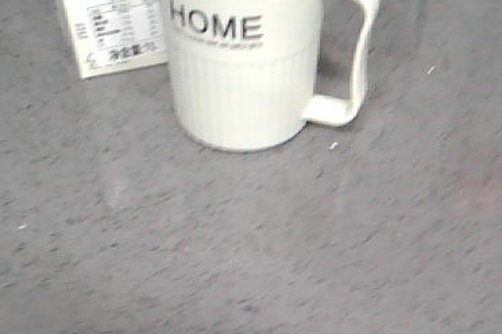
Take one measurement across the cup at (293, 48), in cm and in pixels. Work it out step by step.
Physical span: about 9.6 cm
Endpoints: (168, 48), (367, 48)
Span in pixels = 367 - 168 = 199 px
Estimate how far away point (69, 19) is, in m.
0.36
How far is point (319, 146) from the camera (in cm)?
35.7
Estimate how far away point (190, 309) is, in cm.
28.1
